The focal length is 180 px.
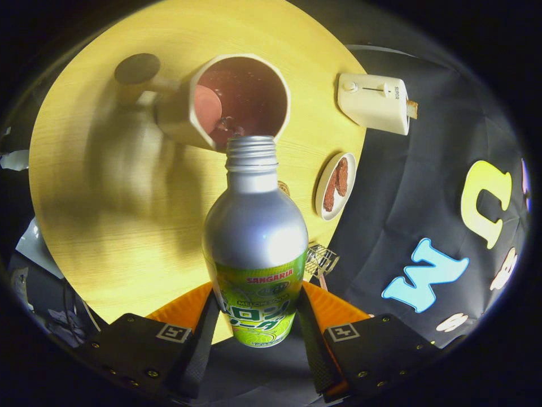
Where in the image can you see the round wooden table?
[79,215]

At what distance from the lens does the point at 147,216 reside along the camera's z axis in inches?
7.26

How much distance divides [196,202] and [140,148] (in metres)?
0.10

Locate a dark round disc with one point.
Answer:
[137, 68]

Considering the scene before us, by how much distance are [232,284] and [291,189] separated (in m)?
0.29

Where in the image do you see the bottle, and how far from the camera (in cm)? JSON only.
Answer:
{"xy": [255, 237], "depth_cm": 8.2}

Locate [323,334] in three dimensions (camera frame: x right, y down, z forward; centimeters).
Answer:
(2.8, 7.3, 6.5)

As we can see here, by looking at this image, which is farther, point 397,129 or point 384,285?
point 384,285

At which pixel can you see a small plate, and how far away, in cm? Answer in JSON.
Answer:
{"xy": [335, 185], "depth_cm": 47.6}

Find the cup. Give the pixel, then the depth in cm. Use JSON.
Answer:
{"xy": [231, 99], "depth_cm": 16.1}

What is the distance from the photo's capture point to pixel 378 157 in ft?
2.03

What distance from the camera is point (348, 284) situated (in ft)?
2.30

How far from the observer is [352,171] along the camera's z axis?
521 millimetres

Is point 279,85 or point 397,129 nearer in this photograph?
point 279,85

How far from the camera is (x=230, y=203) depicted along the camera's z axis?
3.50 inches

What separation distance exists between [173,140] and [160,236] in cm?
13.6

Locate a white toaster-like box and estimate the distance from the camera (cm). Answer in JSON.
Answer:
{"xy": [374, 102], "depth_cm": 30.0}

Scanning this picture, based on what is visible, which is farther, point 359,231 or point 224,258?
point 359,231

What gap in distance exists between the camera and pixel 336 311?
0.289 ft

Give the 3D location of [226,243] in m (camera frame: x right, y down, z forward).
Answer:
(-0.021, 0.022, 0.083)

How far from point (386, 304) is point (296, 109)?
2.875ft

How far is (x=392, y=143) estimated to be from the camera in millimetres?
575

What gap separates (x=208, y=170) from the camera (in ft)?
0.72
